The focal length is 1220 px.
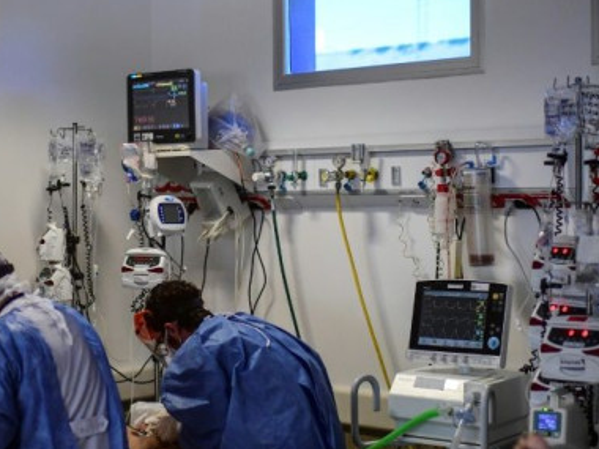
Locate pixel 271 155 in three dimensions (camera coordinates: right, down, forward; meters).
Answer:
(-0.10, -0.26, 4.60)

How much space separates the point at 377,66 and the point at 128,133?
93 centimetres

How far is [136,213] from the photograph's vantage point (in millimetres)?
3944

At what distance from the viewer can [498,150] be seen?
402 centimetres

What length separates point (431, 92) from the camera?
166 inches

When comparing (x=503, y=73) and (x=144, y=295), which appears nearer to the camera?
(x=144, y=295)

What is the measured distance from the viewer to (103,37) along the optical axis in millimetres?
3497

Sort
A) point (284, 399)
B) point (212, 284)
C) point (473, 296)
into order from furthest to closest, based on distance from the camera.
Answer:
1. point (212, 284)
2. point (473, 296)
3. point (284, 399)

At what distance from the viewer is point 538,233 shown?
3914 millimetres

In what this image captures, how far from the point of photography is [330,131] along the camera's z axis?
4473mm

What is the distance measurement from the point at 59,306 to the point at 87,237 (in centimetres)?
66

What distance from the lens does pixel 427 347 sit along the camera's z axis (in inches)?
146

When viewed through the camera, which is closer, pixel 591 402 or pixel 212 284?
pixel 591 402

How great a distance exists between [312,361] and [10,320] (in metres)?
0.79

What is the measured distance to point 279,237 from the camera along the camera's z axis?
457cm

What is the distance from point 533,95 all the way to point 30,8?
166 cm

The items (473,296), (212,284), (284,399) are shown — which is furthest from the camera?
(212,284)

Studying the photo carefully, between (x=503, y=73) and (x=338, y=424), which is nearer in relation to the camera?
(x=338, y=424)

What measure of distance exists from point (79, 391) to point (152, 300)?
21.4 inches

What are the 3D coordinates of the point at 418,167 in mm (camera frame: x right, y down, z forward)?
(412, -196, 4216)

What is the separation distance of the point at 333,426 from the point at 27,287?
83cm

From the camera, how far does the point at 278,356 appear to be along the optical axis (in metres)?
2.96

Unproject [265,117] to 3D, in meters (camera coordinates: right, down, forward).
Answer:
(-0.13, -0.41, 4.65)
